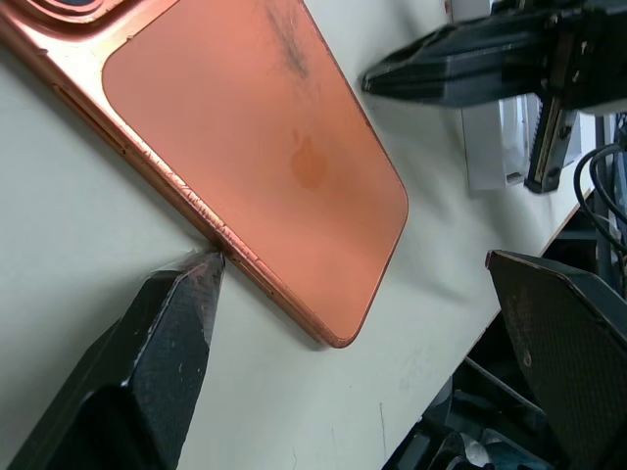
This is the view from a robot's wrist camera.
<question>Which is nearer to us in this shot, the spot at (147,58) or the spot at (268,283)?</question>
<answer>The spot at (147,58).</answer>
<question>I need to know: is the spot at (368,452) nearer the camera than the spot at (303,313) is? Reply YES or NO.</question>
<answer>NO.</answer>
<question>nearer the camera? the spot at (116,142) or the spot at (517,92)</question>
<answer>The spot at (116,142).</answer>
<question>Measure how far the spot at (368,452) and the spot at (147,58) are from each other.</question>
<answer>149 millimeters.</answer>
